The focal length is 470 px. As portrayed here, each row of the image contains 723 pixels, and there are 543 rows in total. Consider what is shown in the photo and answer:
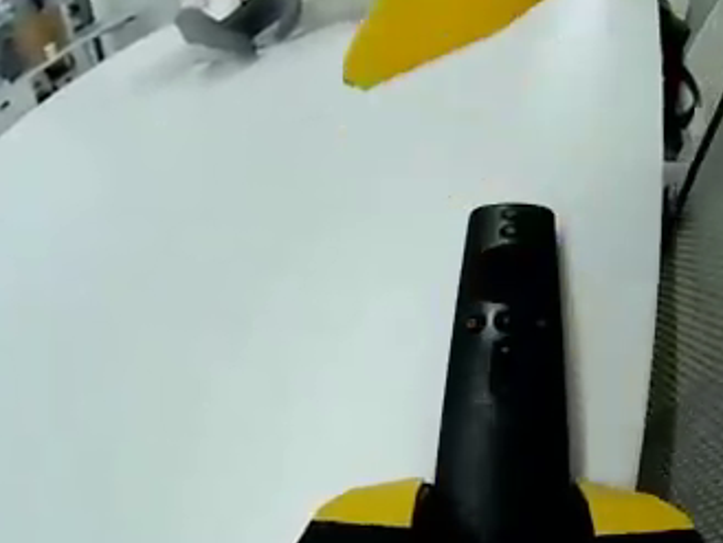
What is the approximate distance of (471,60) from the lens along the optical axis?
0.366m

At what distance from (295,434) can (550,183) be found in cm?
16.9

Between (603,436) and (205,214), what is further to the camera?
(205,214)

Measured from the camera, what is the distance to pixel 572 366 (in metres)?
0.144

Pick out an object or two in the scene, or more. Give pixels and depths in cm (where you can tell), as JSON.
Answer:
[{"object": "slim black remote", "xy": [497, 368], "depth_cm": 13.3}, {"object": "white table", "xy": [110, 346]}]

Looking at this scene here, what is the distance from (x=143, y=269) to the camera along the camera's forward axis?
0.811ft

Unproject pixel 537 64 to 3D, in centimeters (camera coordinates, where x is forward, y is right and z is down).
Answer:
(33.7, 13.7, -17.2)

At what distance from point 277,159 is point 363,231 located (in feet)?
0.356

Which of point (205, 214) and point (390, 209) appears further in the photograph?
point (205, 214)

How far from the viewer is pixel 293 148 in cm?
30.3

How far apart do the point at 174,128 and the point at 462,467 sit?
38.9 centimetres

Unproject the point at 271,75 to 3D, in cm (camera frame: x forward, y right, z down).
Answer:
(43.9, -10.2, -19.2)

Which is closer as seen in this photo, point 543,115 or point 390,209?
point 390,209

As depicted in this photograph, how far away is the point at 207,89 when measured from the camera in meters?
0.460

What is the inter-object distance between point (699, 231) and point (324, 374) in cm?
16.8

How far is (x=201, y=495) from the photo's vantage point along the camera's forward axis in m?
0.144

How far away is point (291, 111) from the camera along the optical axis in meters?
0.355

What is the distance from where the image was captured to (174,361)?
7.56 inches
